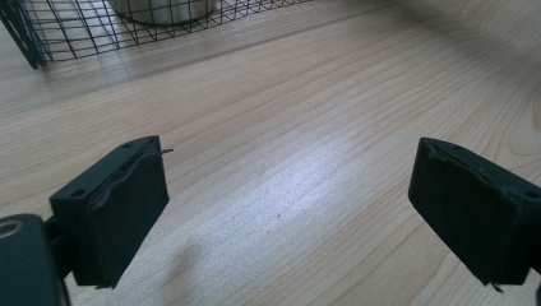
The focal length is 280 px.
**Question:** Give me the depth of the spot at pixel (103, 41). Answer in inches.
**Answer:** approx. 7.8 inches

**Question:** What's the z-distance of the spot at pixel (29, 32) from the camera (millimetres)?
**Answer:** approx. 164 millimetres

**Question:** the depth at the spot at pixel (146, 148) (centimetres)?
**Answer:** approx. 8.6 centimetres

